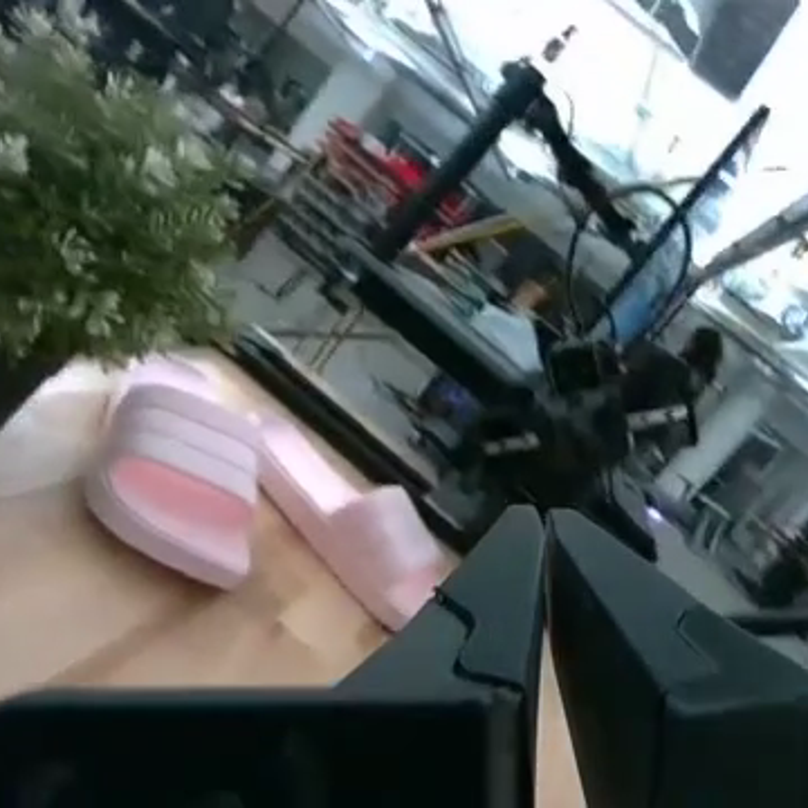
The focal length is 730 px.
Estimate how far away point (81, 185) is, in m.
0.333
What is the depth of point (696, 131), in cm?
412.8
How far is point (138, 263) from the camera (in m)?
0.349
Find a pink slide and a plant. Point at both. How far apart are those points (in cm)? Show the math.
Pink slide: at (169, 483), depth ≈ 42.9 cm
Plant: at (19, 164), depth ≈ 29.8 cm
Offset across the image ≈ 14.5 cm
Depth offset = 42.9 - 29.8 = 13.1 cm
Straight-line distance = √(offset across the image² + depth offset²) = √(14.5² + 13.1²) = 19.5 cm
